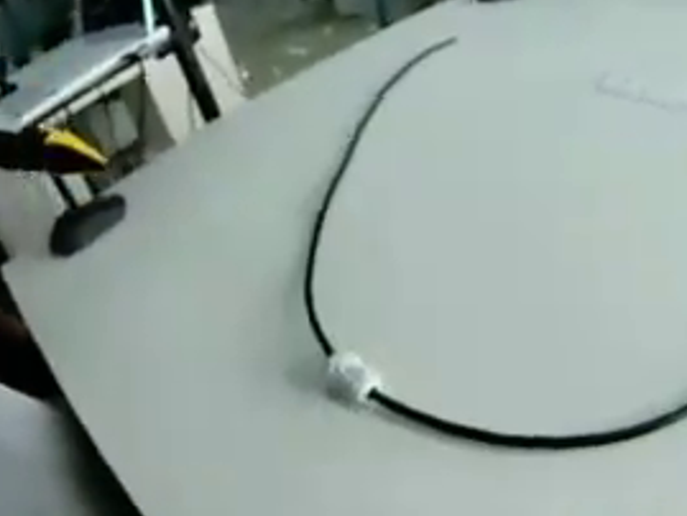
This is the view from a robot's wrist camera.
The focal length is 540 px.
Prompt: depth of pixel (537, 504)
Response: 219 millimetres

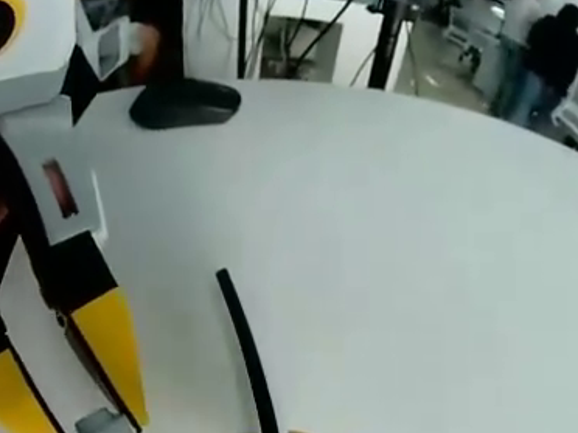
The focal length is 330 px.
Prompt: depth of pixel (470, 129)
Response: 379 millimetres

